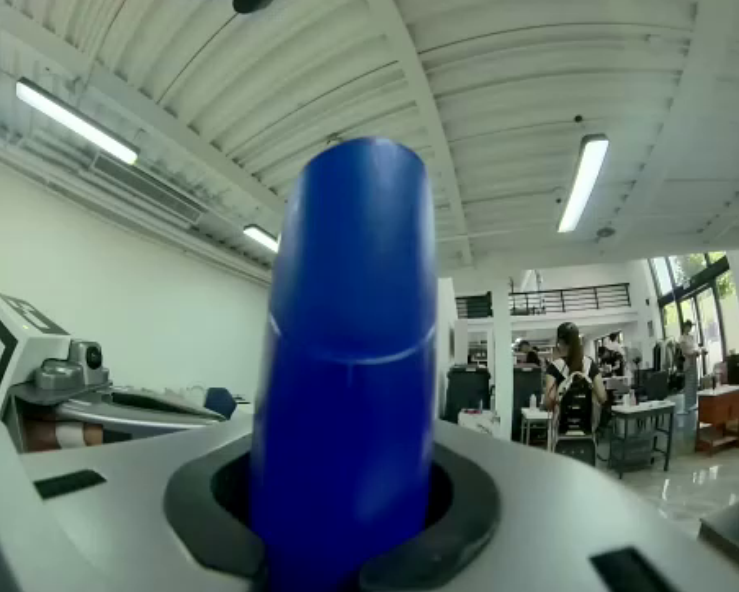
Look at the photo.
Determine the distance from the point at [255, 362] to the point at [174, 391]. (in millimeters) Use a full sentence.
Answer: As the crow flies, the point at [255, 362] to the point at [174, 391] is 1437 millimeters.
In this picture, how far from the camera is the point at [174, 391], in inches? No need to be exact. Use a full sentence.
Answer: The point at [174, 391] sits 98 inches from the camera.
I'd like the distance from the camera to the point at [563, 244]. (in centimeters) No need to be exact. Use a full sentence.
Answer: The point at [563, 244] sits 290 centimeters from the camera.
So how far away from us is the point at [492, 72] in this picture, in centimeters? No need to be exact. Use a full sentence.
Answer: The point at [492, 72] appears at a camera distance of 106 centimeters.
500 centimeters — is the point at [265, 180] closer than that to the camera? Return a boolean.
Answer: True
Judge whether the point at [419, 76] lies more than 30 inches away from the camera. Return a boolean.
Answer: True
